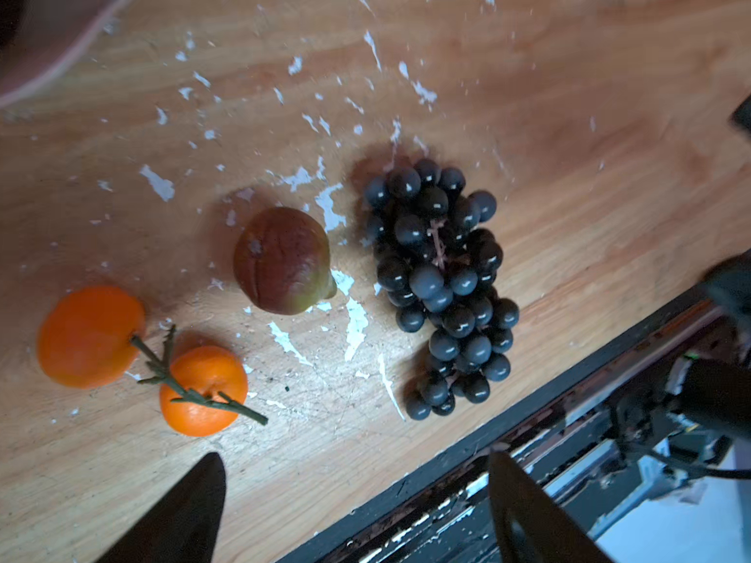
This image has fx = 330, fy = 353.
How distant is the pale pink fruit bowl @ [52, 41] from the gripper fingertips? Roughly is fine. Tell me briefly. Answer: The pale pink fruit bowl is 7 inches away.
